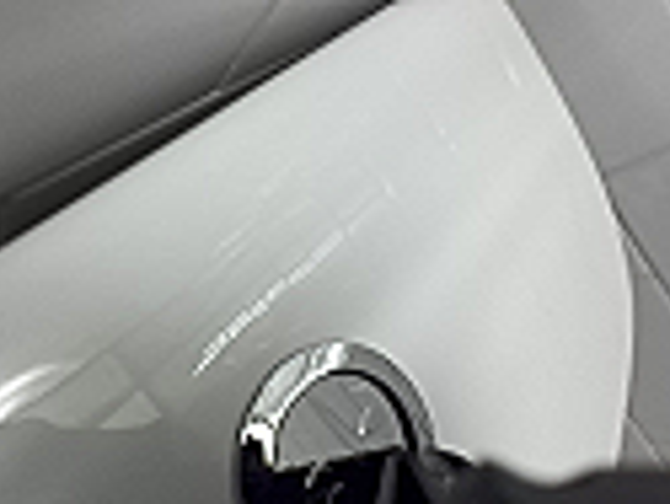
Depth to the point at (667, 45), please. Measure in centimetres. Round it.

The point at (667, 45) is at a depth of 26 cm.

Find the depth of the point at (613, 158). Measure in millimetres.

The estimated depth of the point at (613, 158) from the camera is 307 mm.

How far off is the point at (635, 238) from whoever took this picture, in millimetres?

The distance between the lens and the point at (635, 238) is 324 mm.

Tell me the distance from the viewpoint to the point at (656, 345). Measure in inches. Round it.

Along the camera's viewing axis, the point at (656, 345) is 14 in out.

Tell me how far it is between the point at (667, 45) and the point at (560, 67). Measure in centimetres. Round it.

As the crow flies, the point at (667, 45) to the point at (560, 67) is 5 cm.

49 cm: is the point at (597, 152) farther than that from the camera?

no

